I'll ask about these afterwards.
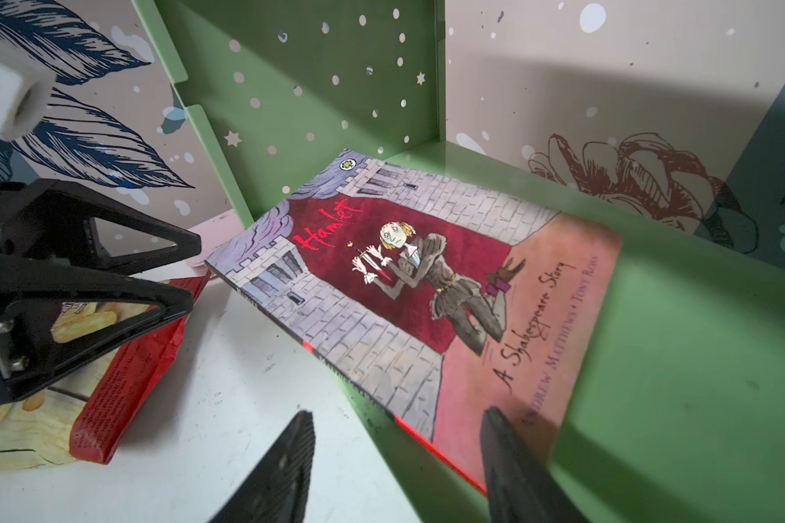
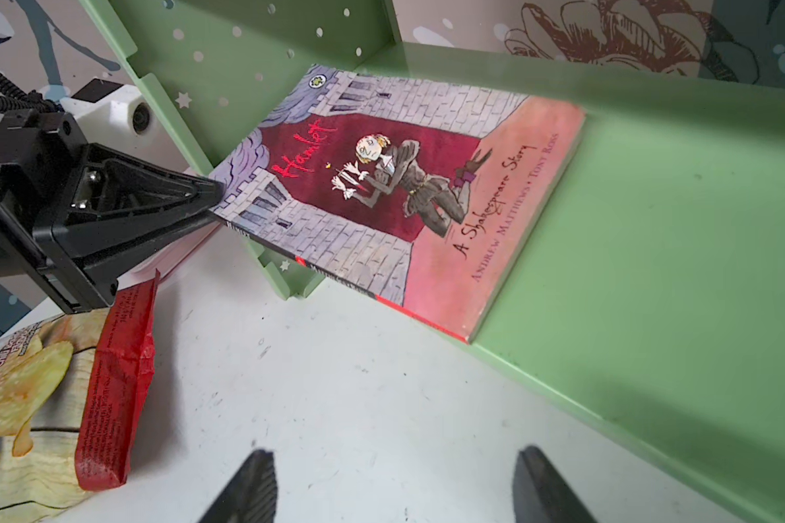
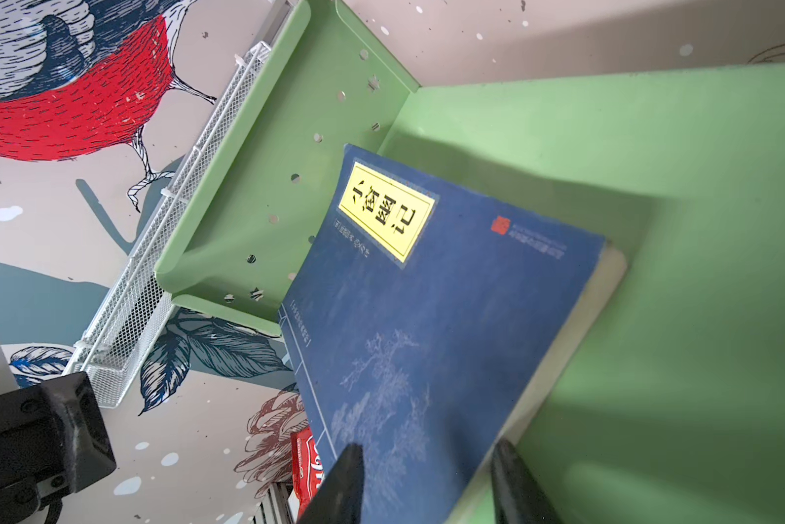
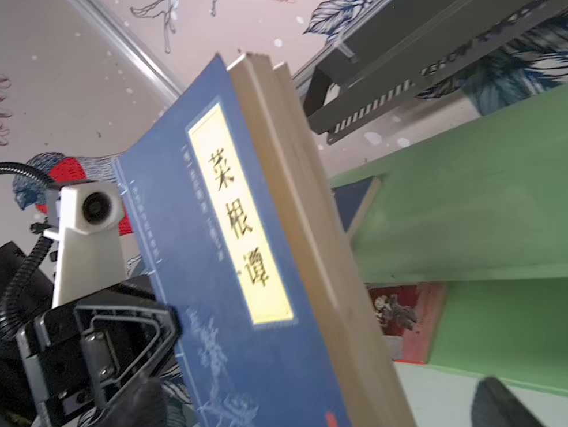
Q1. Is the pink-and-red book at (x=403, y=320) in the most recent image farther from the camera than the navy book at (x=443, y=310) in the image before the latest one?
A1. yes

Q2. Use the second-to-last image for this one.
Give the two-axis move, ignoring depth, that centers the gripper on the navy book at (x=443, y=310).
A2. 5 mm right / 20 mm up

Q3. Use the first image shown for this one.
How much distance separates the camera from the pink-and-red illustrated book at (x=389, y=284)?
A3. around 155 mm

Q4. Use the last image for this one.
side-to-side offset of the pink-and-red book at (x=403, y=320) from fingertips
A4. 108 mm right

